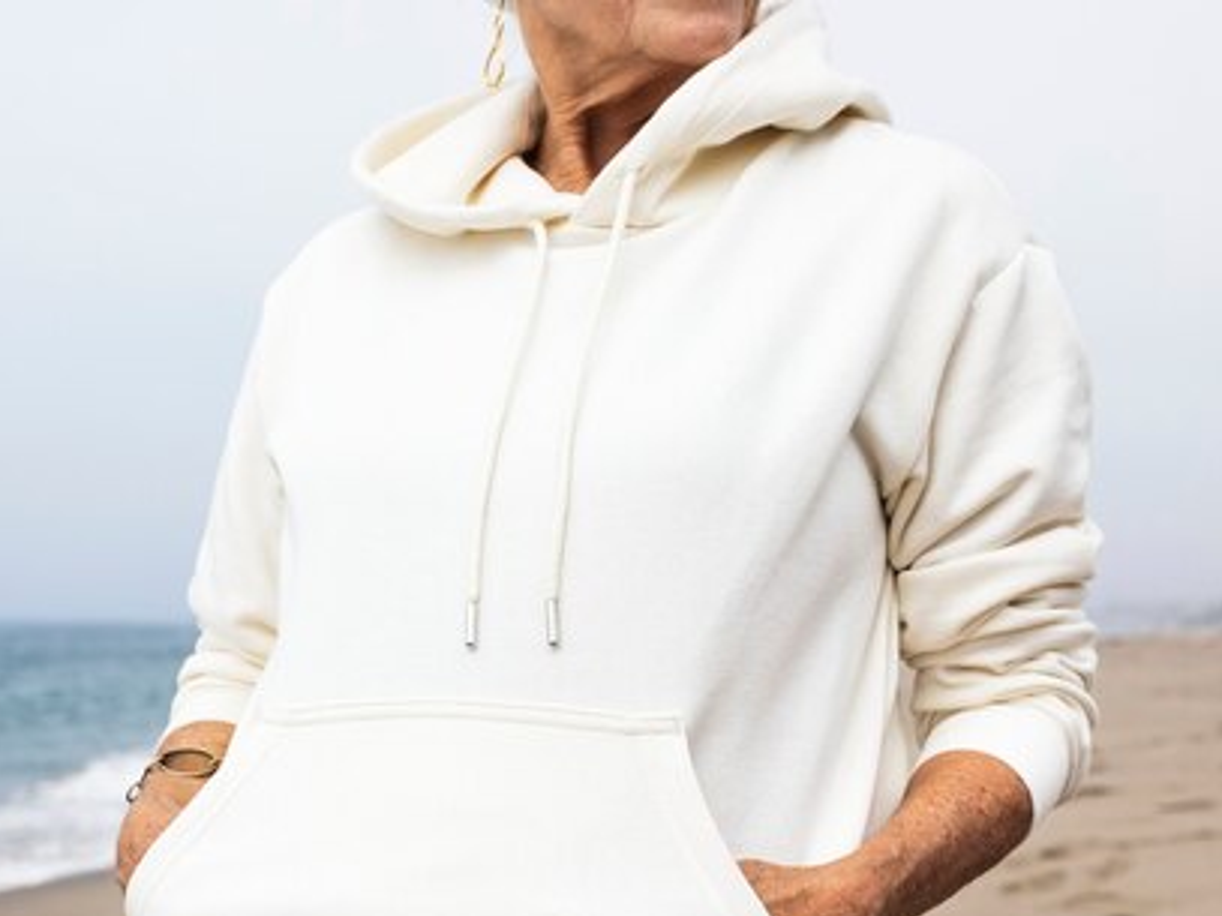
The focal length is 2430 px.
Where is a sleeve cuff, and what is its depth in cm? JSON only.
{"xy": [1010, 746], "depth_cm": 132.2}
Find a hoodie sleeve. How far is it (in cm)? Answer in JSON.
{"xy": [1004, 542], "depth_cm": 132.8}
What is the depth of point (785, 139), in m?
1.36
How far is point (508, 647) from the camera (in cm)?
127.3
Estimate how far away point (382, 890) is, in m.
1.25
